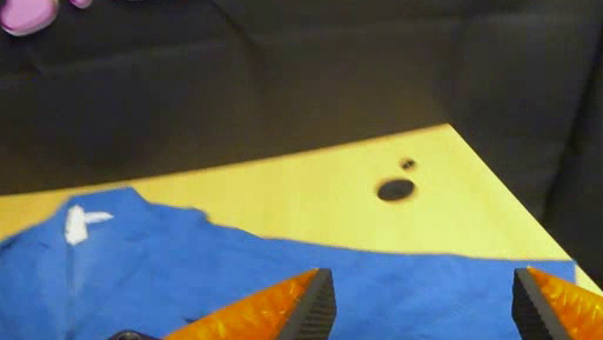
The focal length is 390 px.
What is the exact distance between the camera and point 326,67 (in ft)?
1.66

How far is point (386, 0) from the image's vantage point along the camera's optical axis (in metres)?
0.44

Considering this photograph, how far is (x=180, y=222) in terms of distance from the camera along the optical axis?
1.604ft

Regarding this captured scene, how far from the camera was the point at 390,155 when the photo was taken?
0.56 meters

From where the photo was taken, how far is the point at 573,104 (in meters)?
0.56

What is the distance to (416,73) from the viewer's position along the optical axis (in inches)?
20.62

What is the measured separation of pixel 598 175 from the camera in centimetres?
55.2

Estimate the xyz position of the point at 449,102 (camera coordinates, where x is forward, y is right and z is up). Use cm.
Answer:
(56.5, 23.8, 12.2)

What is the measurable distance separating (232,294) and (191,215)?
153 millimetres

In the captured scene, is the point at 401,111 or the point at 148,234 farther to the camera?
the point at 401,111

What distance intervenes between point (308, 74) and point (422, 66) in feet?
0.56

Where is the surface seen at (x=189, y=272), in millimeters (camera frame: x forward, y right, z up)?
(414, -136, -135)

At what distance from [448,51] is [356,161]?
236mm

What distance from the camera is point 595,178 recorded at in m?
0.56

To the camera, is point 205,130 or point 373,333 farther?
point 205,130

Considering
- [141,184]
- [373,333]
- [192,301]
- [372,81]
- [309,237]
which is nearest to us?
[373,333]

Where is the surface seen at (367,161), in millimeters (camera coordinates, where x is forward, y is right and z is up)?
(562, 99, 14)

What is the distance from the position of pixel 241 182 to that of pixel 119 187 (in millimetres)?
247

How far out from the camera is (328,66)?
508mm

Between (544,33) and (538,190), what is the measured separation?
40.5cm

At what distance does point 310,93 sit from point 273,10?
5.88 inches

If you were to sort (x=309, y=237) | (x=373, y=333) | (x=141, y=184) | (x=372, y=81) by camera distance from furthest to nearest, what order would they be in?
(x=141, y=184), (x=372, y=81), (x=309, y=237), (x=373, y=333)

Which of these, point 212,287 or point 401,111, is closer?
point 212,287
